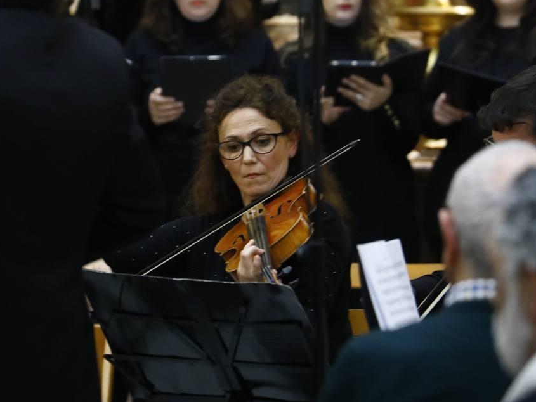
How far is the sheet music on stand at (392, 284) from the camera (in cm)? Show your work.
Edges: (376, 241), (399, 328)
True span: about 15.8 cm
Span in pixels = sqrt((399 - 376)^2 + (328 - 241)^2) = 90 px
Focal length: about 2800 px
Depth = focal length * true span / span in pixels = 2800 * 15.8 / 90 = 491.6 cm
